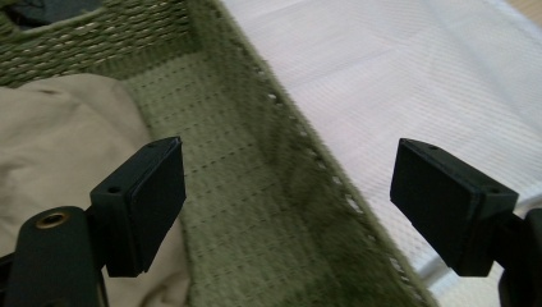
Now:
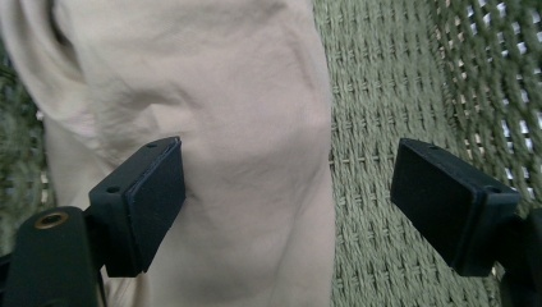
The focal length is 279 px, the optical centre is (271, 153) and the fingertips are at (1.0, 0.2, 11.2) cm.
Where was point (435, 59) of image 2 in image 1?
[226, 95]
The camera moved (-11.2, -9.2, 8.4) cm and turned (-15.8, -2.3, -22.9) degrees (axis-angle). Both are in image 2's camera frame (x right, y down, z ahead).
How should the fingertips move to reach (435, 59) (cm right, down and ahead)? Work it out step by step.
Match in image 1: (226, 95)
Lens distortion: small
Without the rotation = (226, 95) rotated by (15.8, 2.3, 22.9) degrees = (278, -3)
Parallax in x = 278 − 435 = -157 px
Pixels from centre = 278 − 271 = 7 px
Depth = (focal length × move right − pixels from centre × move ahead) / parallax = (279 × (-11.2) − 7 × 8.4) / (-157) = (-3124.8 − 58.8) / (-157) = -3183.6 / (-157) = 20.3 cm
Right of the camera ≈ 12.1 cm
Down from the camera ≈ -6.9 cm
From the fingertips = (right, down, depth) − fingertips = (12.1, -6.9, 20.3) − (1.0, 0.2, 11.2) = (11.1, -7.1, 9.1) cm
Between the fingers? no
